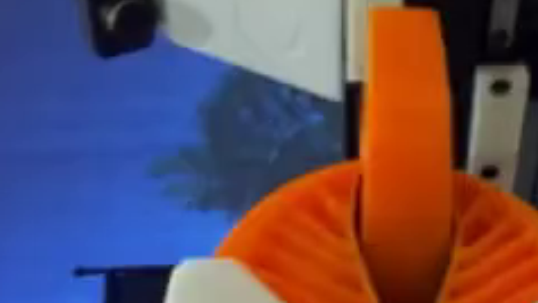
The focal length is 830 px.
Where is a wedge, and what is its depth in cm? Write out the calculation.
Location: (408, 123)
Edge pixels: (360, 179), (455, 179)
Apparent span = 455 - 360 = 95 px
Physical span ≈ 2.0 cm
Distance = focal length * physical span / apparent span = 830 * 2.0 / 95 = 17.5 cm
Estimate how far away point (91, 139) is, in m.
2.54
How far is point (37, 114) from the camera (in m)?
2.56
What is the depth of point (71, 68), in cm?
262.9
